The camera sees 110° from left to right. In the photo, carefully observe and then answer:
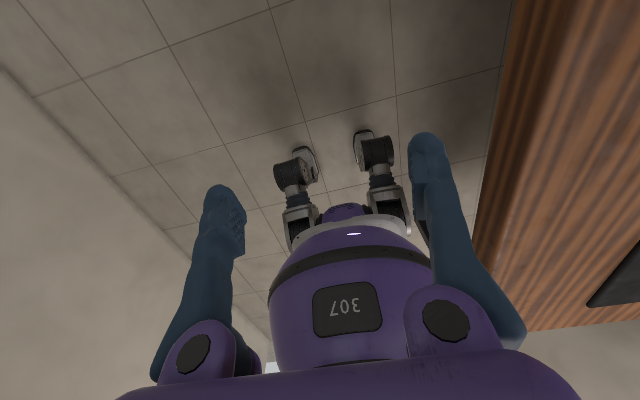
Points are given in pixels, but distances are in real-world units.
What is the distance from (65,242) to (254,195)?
885 millimetres

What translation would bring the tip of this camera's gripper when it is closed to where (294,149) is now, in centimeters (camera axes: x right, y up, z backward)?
(-13.5, 25.7, -107.5)

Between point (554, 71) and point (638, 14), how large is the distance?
101 mm

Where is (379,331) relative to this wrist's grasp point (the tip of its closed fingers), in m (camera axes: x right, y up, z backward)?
(0.094, -0.217, -0.219)

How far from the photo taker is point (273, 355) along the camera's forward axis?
296.9cm

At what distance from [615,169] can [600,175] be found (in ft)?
0.082

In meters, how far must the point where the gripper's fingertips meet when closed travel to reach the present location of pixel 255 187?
1.298

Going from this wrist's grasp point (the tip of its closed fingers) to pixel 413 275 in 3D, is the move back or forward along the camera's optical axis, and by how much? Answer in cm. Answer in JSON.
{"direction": "forward", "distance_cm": 29.3}

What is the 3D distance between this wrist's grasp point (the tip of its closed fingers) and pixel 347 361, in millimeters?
324

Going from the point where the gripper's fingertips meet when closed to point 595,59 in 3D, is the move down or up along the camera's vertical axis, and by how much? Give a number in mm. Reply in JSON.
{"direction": "up", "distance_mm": 204}

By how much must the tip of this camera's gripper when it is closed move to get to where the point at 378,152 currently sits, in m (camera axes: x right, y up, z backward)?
(0.216, 0.163, -0.700)

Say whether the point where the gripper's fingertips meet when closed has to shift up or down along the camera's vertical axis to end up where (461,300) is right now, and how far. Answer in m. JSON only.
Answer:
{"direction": "down", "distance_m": 0.035}

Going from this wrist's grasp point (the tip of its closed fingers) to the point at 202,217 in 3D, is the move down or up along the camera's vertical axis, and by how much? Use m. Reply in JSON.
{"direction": "down", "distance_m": 0.021}

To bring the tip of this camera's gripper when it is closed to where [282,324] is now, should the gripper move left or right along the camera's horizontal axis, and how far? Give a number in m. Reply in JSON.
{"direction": "left", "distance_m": 0.071}

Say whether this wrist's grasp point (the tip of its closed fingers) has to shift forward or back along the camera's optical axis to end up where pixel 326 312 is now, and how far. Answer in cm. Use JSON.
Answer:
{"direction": "forward", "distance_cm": 25.2}

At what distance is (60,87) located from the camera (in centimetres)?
103.0

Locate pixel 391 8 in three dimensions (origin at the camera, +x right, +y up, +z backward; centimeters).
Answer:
(27.6, 74.0, -87.8)

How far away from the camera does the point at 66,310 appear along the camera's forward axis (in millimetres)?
1011

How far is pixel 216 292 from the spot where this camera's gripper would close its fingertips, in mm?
79

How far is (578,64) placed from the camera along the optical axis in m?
0.352
